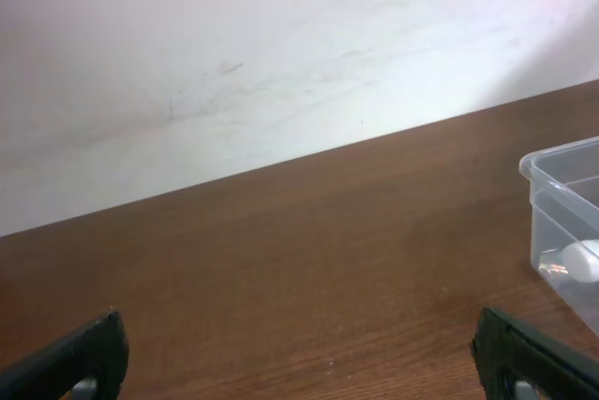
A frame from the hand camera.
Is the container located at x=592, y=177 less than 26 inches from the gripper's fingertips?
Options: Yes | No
Yes

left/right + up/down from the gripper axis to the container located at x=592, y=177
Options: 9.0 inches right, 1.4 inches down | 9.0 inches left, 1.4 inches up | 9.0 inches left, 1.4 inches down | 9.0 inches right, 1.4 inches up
9.0 inches right, 1.4 inches down

